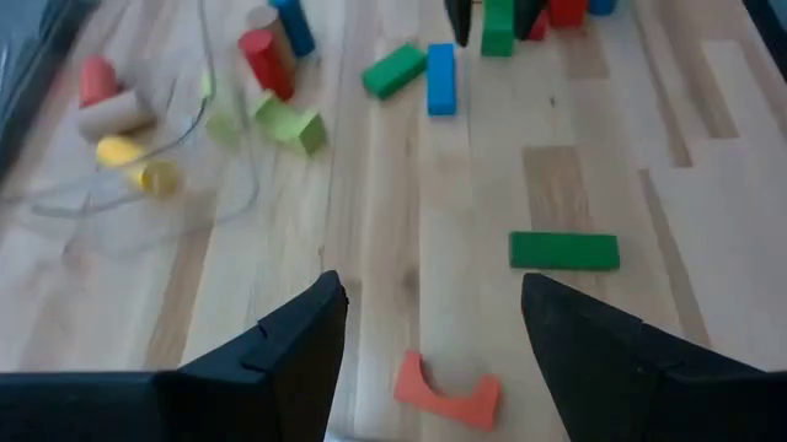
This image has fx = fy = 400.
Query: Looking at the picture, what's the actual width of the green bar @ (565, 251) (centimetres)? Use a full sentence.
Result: A gripper closing on the green bar @ (565, 251) needs an opening of about 2.7 cm.
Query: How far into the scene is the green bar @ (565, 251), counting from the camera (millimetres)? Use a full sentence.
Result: Relative to the camera, the green bar @ (565, 251) sits at a depth of 285 mm.
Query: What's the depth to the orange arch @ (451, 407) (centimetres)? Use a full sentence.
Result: The camera sees the orange arch @ (451, 407) at a depth of 23.4 cm.
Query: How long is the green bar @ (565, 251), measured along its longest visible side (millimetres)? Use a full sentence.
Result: Judging from the image, the green bar @ (565, 251) is about 76 mm long.
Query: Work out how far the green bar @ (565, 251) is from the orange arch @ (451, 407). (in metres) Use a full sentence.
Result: A straight line from the green bar @ (565, 251) to the orange arch @ (451, 407) would be 0.135 m long.
